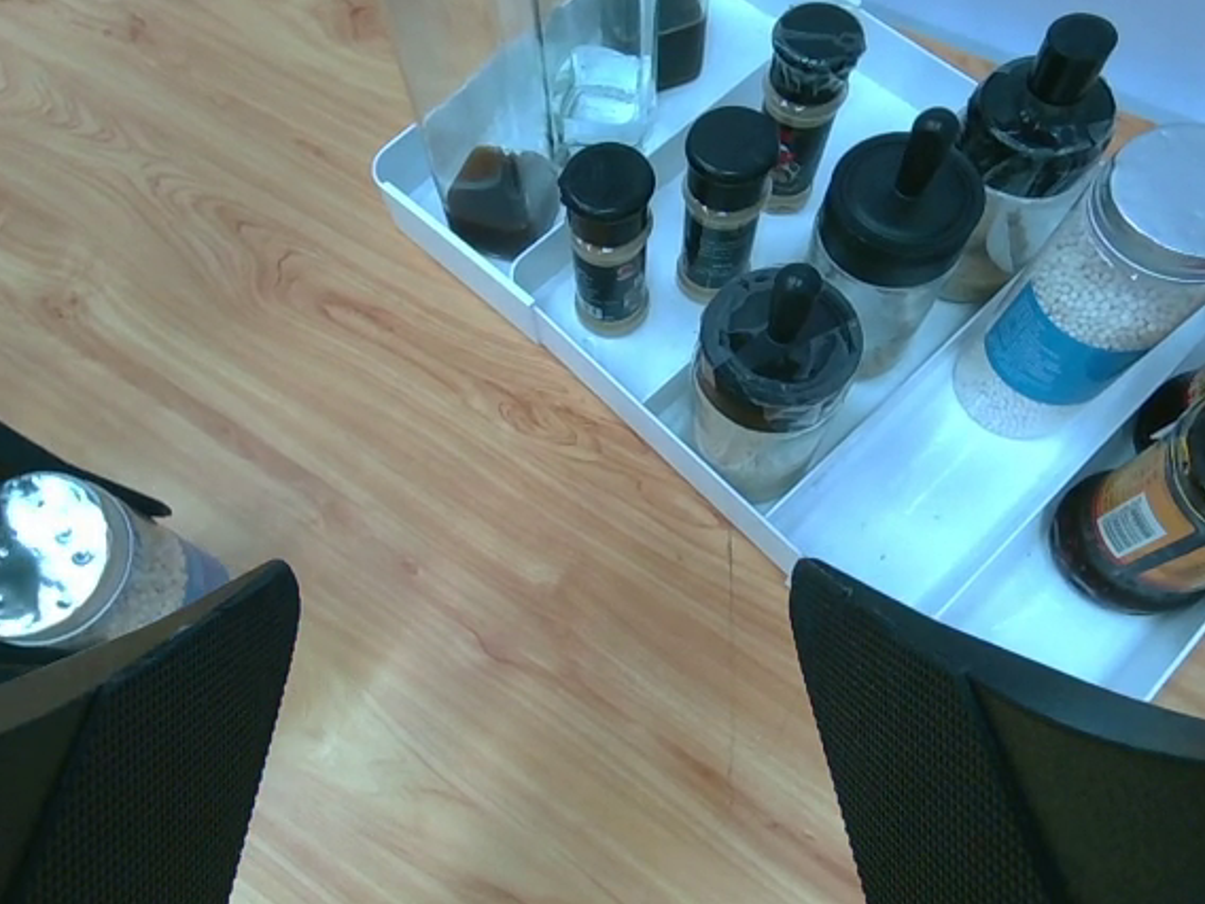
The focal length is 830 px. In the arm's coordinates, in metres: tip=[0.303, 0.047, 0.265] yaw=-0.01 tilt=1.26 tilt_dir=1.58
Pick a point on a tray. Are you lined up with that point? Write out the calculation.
Tray: pixel (930, 506)
Going straight down, the gripper lands at: (587, 726)
Error right in the picture ≈ 0.168 m
Error up in the picture ≈ 0.099 m
Picture right, in the arm's axes = (cos(yaw), sin(yaw)) = (cos(-0.01), sin(-0.01)) = (1.000, -0.010)
Picture up, in the arm's axes = (-sin(yaw), cos(yaw)) = (0.010, 1.000)
Move = error right × picture right + error up × picture up = 0.168 × (1.000, -0.010) + 0.099 × (0.010, 1.000) = (0.169, 0.097) m
Goal = tip + move = (0.303, 0.047) + (0.169, 0.097) = (0.472, 0.144) m
Distance to move = √(0.169² + 0.097²) = 0.195 m
Lined up (within 0.02 m)? 0.195 ≥ 0.02, so no
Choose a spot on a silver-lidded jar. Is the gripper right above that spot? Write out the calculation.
Silver-lidded jar: pixel (47, 563)
Going straight down, the gripper lands at: (587, 726)
Error right in the picture ≈ -0.173 m
Error up in the picture ≈ 0.037 m
Picture right, in the arm's axes = (cos(yaw), sin(yaw)) = (cos(-0.01), sin(-0.01)) = (1.000, -0.010)
Picture up, in the arm's axes = (-sin(yaw), cos(yaw)) = (0.010, 1.000)
Move = error right × picture right + error up × picture up = -0.173 × (1.000, -0.010) + 0.037 × (0.010, 1.000) = (-0.173, 0.039) m
Goal = tip + move = (0.303, 0.047) + (-0.173, 0.039) = (0.130, 0.086) m
Distance to move = √((-0.173)² + 0.039²) = 0.177 m
Lined up (within 0.02 m)? 0.177 ≥ 0.02, so no
